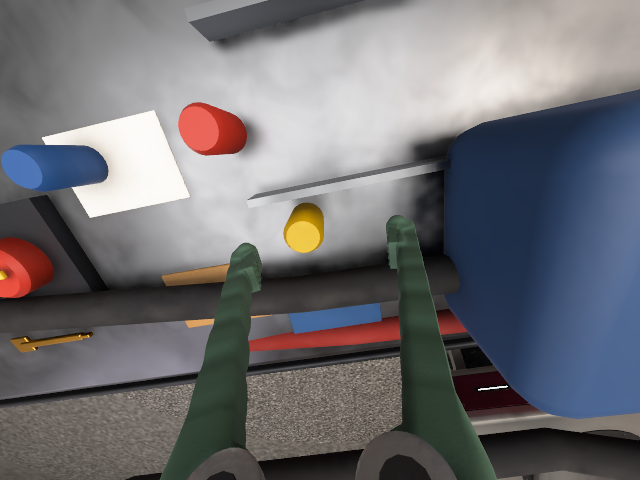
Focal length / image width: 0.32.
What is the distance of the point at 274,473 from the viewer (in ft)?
0.753

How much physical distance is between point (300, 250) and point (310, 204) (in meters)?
0.063

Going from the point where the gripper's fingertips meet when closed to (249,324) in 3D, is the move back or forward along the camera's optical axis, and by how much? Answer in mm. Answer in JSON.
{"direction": "back", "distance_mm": 66}

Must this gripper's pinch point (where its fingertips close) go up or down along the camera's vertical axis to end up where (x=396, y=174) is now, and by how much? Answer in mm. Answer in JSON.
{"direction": "up", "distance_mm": 65}

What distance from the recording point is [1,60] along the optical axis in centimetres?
21.4

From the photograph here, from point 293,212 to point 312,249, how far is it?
0.155ft

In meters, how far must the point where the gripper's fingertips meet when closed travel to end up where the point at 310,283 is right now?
0.096

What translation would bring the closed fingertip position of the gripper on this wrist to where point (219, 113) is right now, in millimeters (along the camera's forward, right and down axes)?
(9, -83, -105)

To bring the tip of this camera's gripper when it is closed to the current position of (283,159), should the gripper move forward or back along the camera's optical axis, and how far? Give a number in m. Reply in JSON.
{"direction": "forward", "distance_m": 0.071}

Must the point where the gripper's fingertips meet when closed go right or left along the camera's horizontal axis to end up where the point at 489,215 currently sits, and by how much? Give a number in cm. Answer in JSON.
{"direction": "right", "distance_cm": 12.7}

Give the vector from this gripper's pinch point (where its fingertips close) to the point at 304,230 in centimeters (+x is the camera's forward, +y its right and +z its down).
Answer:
(3.8, -1.6, -1.2)

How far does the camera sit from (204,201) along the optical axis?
263 mm

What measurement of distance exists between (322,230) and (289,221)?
3.3cm

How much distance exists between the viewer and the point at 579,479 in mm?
286

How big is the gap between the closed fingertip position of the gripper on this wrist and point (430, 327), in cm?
11.0

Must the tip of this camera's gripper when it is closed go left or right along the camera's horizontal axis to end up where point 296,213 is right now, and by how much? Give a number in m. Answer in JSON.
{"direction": "left", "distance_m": 0.025}

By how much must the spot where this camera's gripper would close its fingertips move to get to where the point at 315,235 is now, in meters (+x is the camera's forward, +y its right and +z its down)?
(0.040, -0.006, -0.007)

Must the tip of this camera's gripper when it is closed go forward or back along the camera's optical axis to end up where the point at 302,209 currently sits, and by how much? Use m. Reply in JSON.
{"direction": "forward", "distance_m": 0.060}

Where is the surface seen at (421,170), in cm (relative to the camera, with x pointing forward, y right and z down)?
(21.4, 9.6, -6.6)

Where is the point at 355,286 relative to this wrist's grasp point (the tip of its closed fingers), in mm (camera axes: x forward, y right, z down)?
(73, 38, 48)
